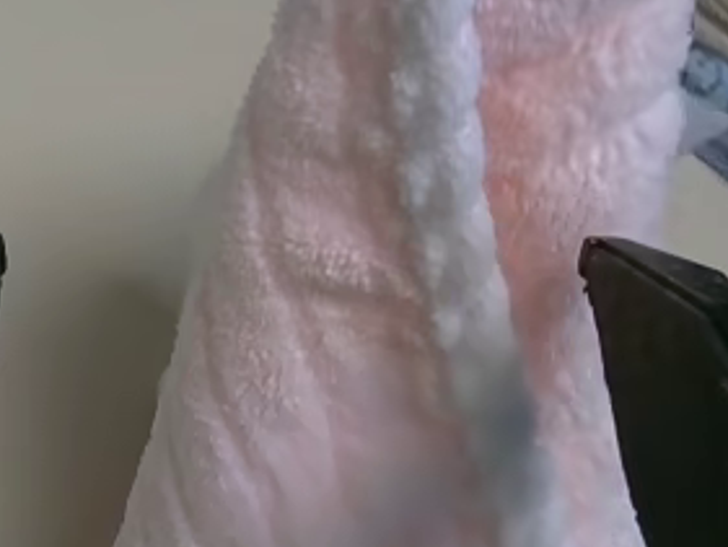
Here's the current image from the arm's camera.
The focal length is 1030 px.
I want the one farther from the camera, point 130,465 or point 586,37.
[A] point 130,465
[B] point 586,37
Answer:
A
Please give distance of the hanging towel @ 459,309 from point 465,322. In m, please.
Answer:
0.002 meters
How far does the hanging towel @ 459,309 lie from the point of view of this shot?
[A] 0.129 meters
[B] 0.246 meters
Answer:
A
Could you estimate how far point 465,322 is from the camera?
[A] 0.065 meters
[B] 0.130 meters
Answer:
B
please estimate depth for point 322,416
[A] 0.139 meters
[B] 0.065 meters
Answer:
A
